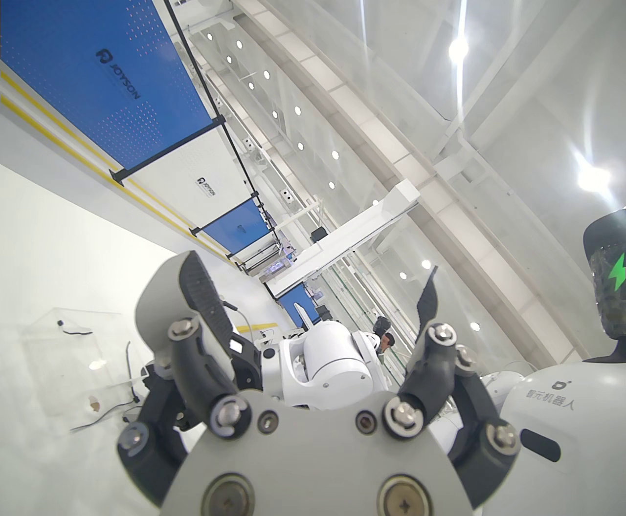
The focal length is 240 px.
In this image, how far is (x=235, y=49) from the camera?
601.9 cm

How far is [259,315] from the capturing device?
12.570ft

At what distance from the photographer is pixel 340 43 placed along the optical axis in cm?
461.7

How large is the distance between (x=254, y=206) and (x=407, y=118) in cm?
337.9

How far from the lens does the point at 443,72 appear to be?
3479mm

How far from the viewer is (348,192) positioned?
6.053m

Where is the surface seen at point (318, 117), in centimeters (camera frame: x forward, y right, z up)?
(554.6, -3.5, 338.1)

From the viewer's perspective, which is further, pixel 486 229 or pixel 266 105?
pixel 266 105

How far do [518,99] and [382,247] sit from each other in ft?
13.833

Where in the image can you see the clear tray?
[73, 351]

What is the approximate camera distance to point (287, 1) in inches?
196.78

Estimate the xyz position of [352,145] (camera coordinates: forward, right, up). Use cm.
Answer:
(540.2, 76.5, 261.0)

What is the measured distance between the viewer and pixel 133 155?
2046mm

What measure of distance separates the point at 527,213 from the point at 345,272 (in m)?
4.441

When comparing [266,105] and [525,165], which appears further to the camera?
[266,105]

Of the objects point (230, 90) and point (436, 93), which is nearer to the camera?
point (436, 93)

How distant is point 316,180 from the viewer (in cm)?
686.6

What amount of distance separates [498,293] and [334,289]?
3888 millimetres
